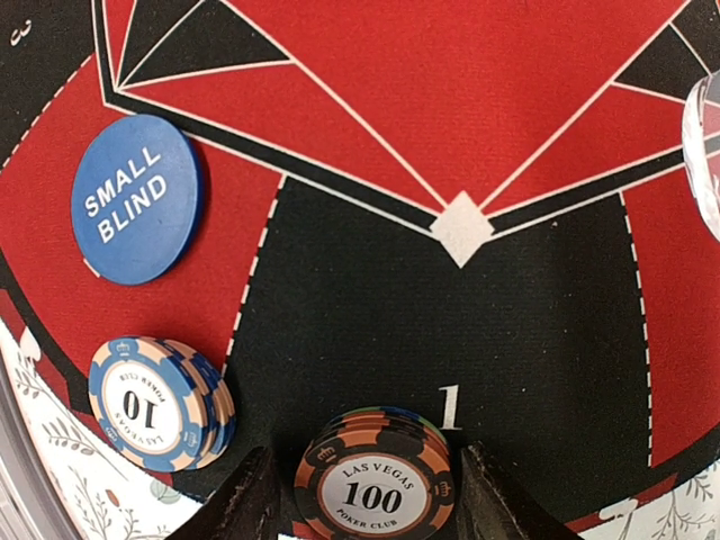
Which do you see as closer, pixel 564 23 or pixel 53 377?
pixel 564 23

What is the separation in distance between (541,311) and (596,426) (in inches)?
1.60

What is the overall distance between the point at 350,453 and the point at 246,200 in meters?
0.07

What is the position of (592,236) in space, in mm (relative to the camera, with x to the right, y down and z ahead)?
(58, -8, 85)

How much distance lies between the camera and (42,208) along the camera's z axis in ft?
0.33

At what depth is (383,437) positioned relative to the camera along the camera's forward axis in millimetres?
81

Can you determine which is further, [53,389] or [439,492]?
[53,389]

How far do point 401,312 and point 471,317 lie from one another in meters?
0.02

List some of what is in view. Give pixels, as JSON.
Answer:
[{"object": "clear disc", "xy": [707, 146]}]

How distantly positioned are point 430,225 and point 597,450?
0.08 meters

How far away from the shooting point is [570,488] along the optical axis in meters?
0.09

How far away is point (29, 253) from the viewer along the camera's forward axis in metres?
0.10

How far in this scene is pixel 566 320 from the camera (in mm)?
87

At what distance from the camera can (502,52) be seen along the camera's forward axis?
0.274ft

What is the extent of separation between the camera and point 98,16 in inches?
3.65

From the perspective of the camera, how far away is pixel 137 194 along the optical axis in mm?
91

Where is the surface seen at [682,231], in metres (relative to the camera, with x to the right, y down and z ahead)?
(0.091, -0.010, 0.082)
